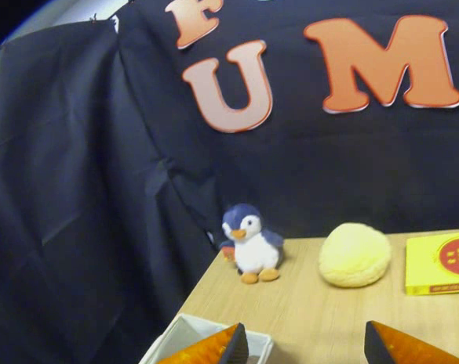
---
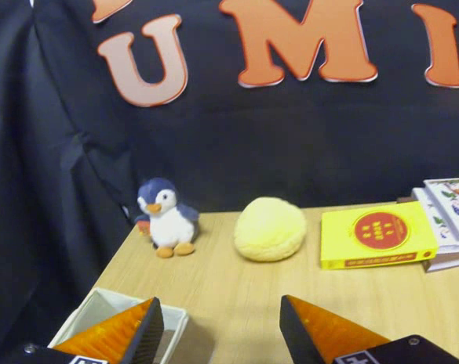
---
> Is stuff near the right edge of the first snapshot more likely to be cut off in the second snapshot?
no
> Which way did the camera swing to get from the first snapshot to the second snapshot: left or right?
right
